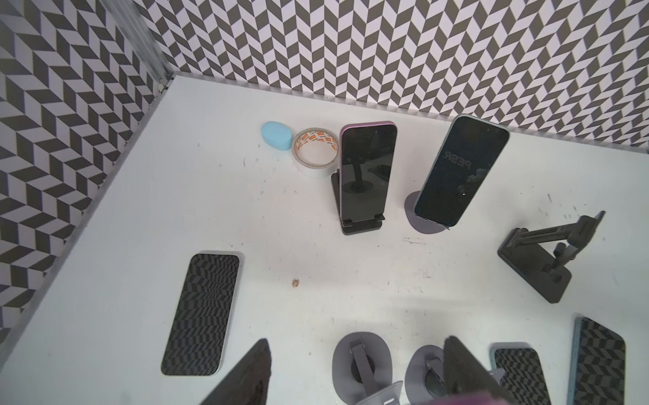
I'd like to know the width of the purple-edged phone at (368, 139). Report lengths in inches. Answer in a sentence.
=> The breadth of the purple-edged phone at (368, 139) is about 2.8 inches.
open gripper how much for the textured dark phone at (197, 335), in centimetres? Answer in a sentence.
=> In reality, the textured dark phone at (197, 335) is 7.1 centimetres wide.
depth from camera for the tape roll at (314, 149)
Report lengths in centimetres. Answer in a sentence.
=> The z-distance from the camera to the tape roll at (314, 149) is 45.0 centimetres.
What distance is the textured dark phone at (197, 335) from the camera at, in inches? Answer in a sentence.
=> From the viewpoint of this photo, the textured dark phone at (197, 335) is 11.8 inches away.
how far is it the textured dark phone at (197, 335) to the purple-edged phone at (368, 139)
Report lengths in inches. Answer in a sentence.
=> As the crow flies, the textured dark phone at (197, 335) to the purple-edged phone at (368, 139) is 12.9 inches.
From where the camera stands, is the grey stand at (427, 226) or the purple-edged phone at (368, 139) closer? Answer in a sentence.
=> Depth-wise, of the grey stand at (427, 226) and the purple-edged phone at (368, 139), the nearer is the purple-edged phone.
